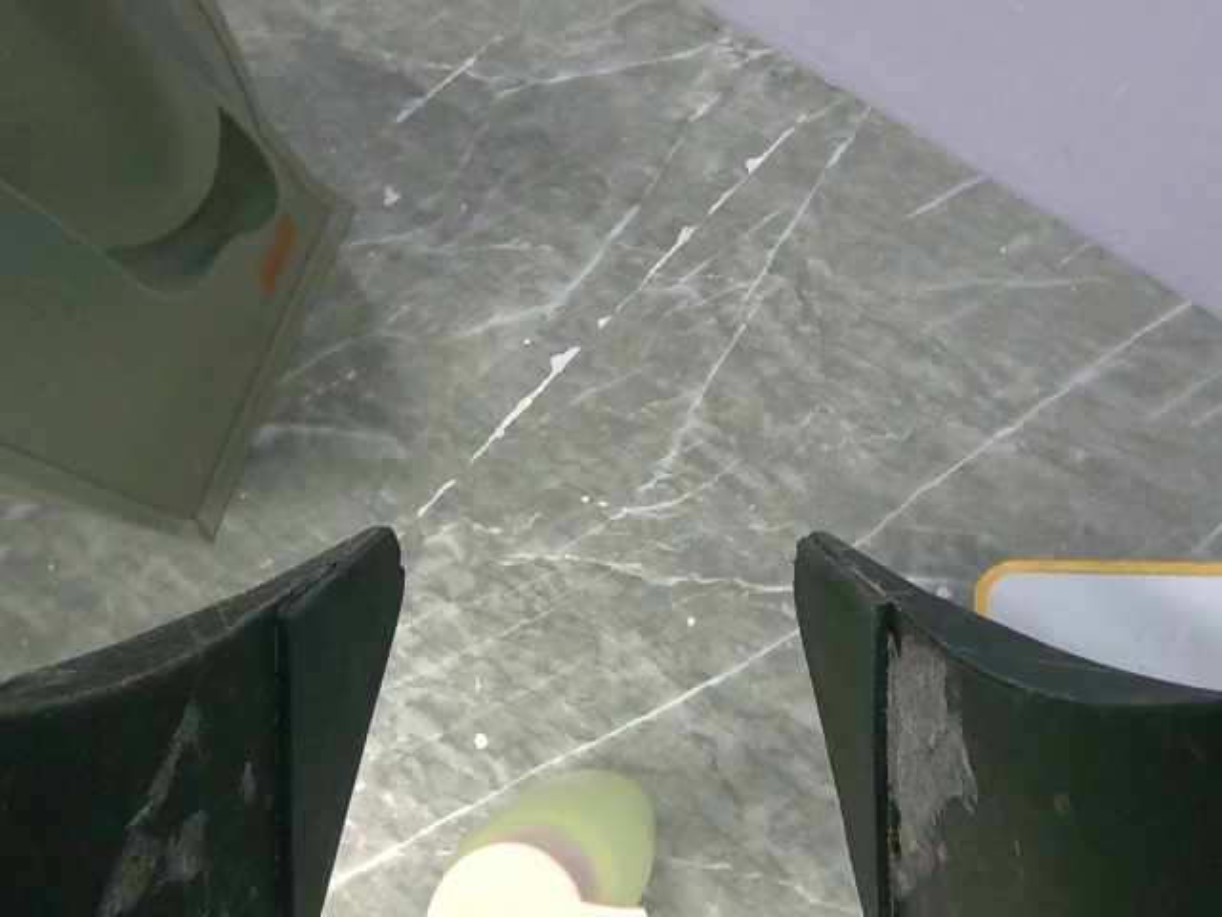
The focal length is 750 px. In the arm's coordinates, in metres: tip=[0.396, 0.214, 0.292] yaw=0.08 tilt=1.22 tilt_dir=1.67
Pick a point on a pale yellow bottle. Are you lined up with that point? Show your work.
Pale yellow bottle: at (566, 851)
Going straight down, the gripper lands at: (649, 653)
Gap right in the picture ≈ -0.023 m
Gap up in the picture ≈ -0.074 m
Picture right, in the arm's axes = (cos(yaw), sin(yaw)) = (cos(0.08), sin(0.08)) = (0.997, 0.080)
Picture up, in the arm's axes = (-sin(yaw), cos(yaw)) = (-0.080, 0.997)
Move = gap right × picture right + gap up × picture up = -0.023 × (0.997, 0.080) + (-0.074) × (-0.080, 0.997) = (-0.017, -0.076) m
Goal = tip + move = (0.396, 0.214) + (-0.017, -0.076) = (0.379, 0.138) m
Length of the move = √((-0.017)² + (-0.076)²) = 0.078 m
Lined up (within 0.02 m)? 0.078 ≥ 0.02, so no
